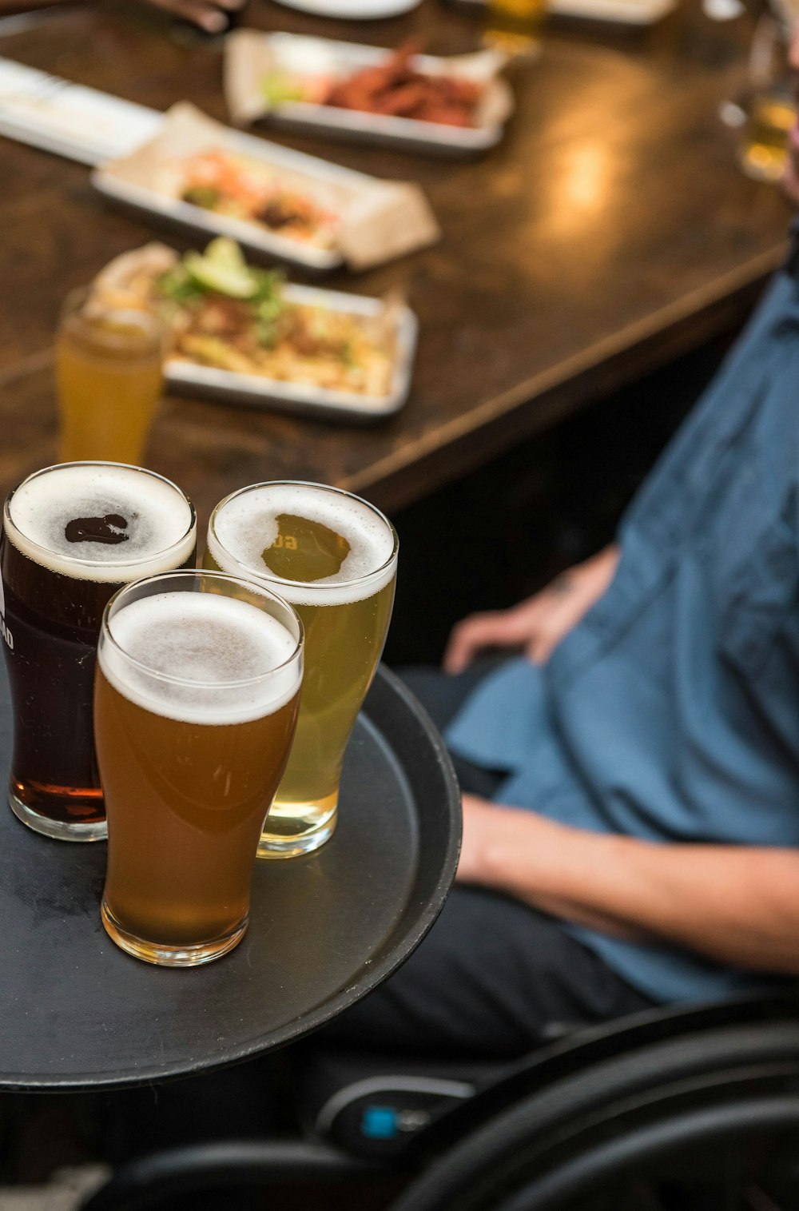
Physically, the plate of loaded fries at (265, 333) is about 0.21m in length.
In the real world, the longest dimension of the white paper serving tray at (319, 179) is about 0.25m.
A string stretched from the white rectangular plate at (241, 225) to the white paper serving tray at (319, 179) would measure 0.12m.
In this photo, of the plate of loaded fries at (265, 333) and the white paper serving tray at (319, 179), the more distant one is the white paper serving tray.
